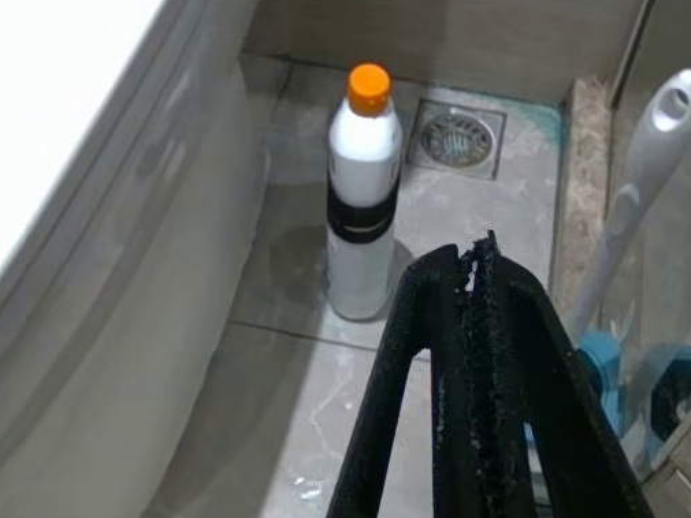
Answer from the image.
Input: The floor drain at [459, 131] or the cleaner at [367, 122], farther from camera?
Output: The floor drain.
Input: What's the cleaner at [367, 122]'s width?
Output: About 2.2 in.
